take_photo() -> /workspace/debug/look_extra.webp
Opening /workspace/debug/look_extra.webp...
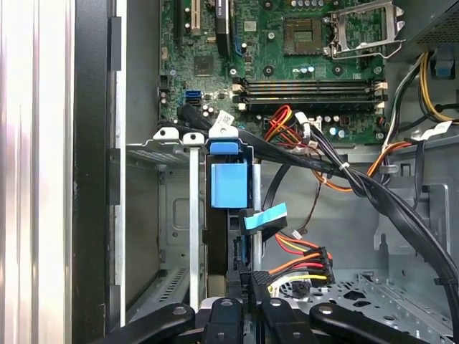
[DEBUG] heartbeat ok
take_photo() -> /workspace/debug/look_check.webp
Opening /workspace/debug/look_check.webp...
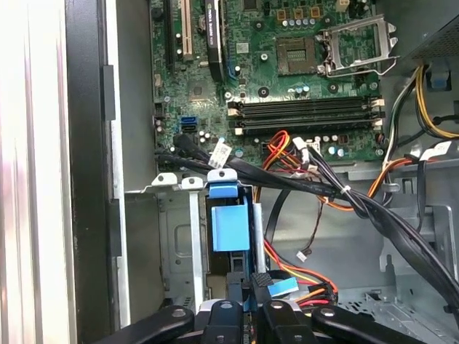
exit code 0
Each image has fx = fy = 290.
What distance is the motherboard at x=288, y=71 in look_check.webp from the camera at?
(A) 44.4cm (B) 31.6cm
B
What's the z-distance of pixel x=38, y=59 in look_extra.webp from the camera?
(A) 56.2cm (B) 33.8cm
B
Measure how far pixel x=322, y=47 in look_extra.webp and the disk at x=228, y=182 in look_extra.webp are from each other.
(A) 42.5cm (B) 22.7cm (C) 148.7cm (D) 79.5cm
B
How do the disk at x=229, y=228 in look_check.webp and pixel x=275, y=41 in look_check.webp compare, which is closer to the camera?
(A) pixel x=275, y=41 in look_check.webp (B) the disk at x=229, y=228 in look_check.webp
B
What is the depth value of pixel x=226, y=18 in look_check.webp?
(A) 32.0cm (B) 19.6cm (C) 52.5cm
A
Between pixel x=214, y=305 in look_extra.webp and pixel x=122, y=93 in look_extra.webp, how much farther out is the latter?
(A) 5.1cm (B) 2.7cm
A
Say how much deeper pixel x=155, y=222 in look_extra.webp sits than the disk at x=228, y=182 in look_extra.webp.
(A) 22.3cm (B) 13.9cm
B
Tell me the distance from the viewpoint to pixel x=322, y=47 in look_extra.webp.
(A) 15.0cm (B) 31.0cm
B
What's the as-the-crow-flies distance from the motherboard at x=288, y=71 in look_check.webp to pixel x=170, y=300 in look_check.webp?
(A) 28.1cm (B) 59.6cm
A
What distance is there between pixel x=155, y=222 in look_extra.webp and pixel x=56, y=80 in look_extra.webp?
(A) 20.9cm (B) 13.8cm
A
